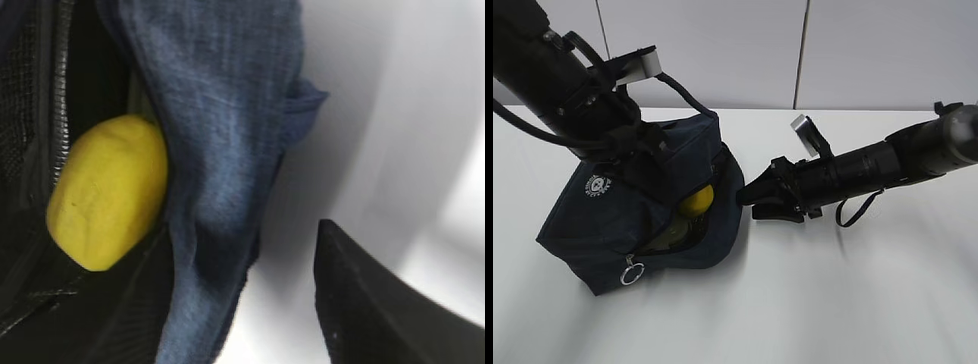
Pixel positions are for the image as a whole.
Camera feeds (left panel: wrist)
Q1. What's the distance from my viewpoint to the lemon at <106, 190> (centimeters)?
A1. 16.7

Q2. How much farther from the camera is the surface at <346, 304> than the surface at <469, 323> (centimeters)?
A2. 2.1

Q3. How do the surface at <158, 314> and the surface at <49, 344> compare, which is closer to the camera?
A3. surface at <49, 344>

